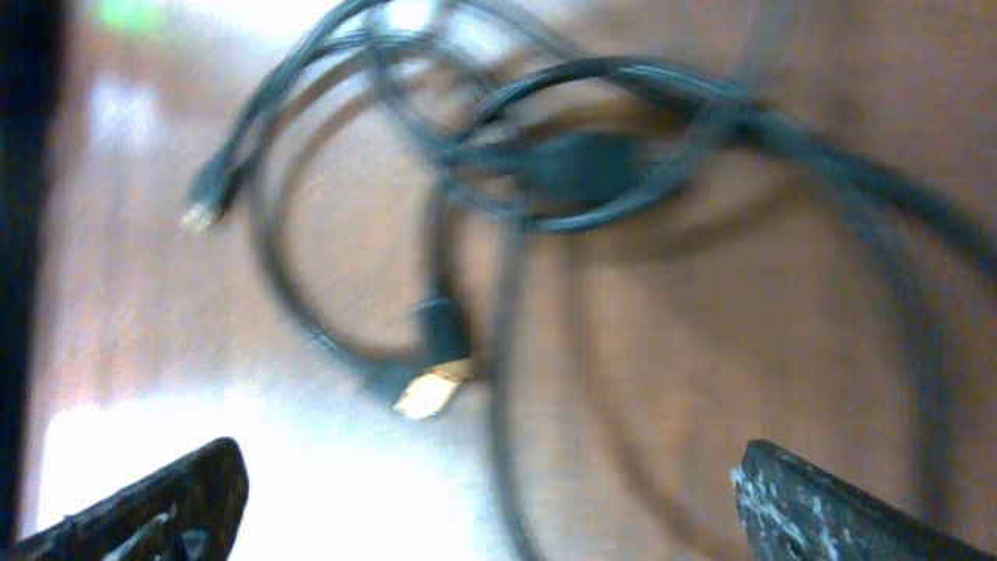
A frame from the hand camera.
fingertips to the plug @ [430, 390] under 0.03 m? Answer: No.
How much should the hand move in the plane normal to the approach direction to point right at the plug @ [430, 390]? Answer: 0.022 m left; 0.034 m down.
